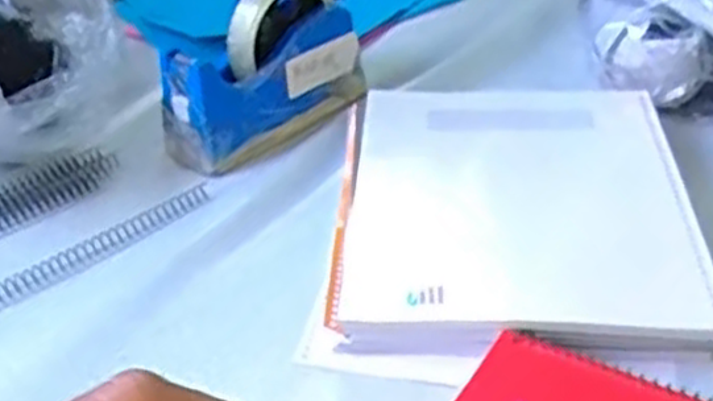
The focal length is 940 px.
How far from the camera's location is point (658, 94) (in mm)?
686

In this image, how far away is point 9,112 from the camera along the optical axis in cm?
60.9

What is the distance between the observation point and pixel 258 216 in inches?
24.58

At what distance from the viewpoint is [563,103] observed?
67.2cm

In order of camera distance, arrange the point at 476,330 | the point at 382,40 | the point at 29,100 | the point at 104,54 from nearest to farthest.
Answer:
1. the point at 476,330
2. the point at 29,100
3. the point at 104,54
4. the point at 382,40

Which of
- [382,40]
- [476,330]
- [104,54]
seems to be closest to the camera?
[476,330]

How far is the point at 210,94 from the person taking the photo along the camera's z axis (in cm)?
65.6

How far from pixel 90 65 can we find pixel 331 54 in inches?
7.10

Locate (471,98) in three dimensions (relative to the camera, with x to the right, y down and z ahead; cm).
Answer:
(8.2, -7.4, 68.7)

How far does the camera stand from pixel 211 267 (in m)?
0.580

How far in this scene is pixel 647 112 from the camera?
656 millimetres

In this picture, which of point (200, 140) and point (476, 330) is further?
point (200, 140)

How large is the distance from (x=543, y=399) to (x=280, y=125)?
12.67 inches

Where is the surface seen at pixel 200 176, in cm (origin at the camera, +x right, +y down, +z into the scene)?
(-11.1, -1.7, 66.7)

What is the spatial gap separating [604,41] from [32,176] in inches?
16.71

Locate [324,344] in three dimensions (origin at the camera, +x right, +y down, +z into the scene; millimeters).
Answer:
(-18, 80, 519)

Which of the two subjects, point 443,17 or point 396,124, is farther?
point 443,17

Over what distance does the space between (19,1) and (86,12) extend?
0.110m

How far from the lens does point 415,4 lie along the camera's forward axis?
2.886ft

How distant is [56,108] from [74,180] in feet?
0.190

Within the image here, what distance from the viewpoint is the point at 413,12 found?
868 millimetres

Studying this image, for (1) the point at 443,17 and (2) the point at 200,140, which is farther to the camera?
(1) the point at 443,17

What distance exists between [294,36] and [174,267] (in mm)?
206
